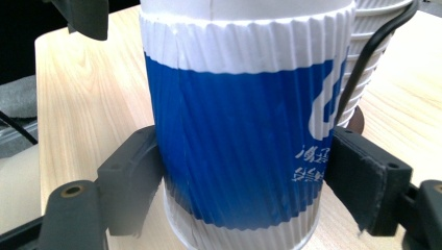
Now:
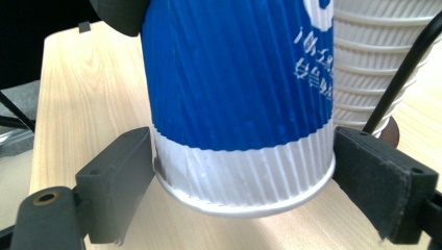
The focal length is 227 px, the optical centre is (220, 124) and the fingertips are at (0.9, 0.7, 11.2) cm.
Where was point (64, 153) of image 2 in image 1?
[68, 153]
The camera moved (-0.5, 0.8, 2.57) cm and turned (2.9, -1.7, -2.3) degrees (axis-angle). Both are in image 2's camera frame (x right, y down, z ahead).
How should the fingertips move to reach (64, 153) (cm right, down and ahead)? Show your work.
Match in image 1: (68, 153)
Lens distortion: small
Corrected for the turn = (68, 153) rotated by (-2.9, 1.7, 2.3) degrees = (75, 158)
Shift in x = 75 − 64 = 11 px
Pixels from centre = 75 − 220 = -145 px
Depth = (focal length × move right − pixels from centre × move ahead) / shift = (227 × (-0.5) − (-145) × 2.57) / 11 = (-113.5 − (-372.65)) / 11 = 259.15 / 11 = 23.6 cm
Right of the camera ≈ -16.4 cm
Down from the camera ≈ 3.1 cm
From the fingertips = (right, down, depth) − fingertips = (-16.4, 3.1, 23.6) − (0.9, 0.7, 11.2) = (-17.3, 2.4, 12.4) cm
Between the fingers? no
